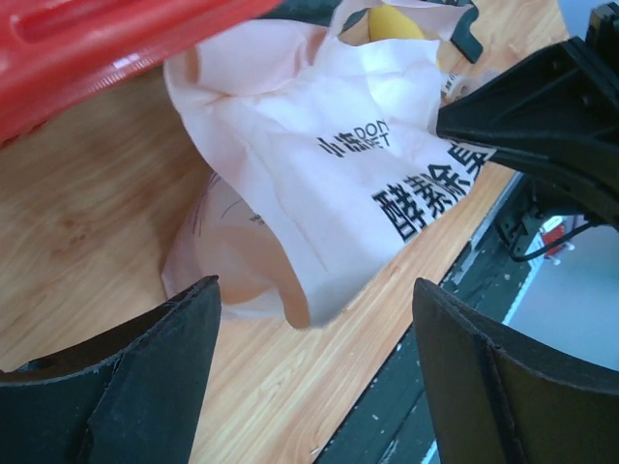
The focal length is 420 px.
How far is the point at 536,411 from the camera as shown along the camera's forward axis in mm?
64

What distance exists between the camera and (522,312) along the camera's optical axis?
1.786ft

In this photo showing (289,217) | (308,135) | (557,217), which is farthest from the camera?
(557,217)

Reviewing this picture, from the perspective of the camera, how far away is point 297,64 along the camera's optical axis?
0.549 feet

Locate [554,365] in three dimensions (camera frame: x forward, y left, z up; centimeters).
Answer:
(7.6, -4.6, -2.5)

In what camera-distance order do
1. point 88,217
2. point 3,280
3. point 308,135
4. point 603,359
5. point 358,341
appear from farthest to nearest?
point 603,359 > point 358,341 > point 88,217 > point 3,280 > point 308,135

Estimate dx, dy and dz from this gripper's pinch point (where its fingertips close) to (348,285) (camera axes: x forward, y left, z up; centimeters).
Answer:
(-0.8, -1.1, 0.1)

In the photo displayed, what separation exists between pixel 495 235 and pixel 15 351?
49.1 centimetres

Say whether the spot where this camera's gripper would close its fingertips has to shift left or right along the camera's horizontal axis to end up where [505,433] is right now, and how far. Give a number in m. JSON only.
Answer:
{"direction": "right", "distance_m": 0.034}

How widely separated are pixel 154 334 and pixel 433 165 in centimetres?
15.9

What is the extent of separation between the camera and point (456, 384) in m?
0.100

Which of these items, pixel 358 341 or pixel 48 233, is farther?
pixel 358 341

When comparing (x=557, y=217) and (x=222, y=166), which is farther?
(x=557, y=217)

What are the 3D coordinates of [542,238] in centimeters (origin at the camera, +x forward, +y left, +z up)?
(56.6, -32.0, -0.9)

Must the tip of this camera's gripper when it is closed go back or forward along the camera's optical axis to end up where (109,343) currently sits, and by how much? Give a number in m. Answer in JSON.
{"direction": "back", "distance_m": 0.063}

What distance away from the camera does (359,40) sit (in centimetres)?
39.5

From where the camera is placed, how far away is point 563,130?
0.674 ft

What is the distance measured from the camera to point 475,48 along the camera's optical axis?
48.5 cm

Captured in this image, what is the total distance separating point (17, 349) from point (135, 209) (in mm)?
109

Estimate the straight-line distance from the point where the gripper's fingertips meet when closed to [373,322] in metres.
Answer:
0.273

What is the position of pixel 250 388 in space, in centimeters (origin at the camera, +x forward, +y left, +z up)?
(33.4, 4.7, -12.5)

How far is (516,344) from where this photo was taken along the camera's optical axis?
8.9 cm

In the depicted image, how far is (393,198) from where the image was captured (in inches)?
6.42

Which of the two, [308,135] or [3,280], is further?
[3,280]

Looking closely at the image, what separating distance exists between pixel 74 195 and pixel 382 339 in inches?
11.62

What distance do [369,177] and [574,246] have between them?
59.4cm
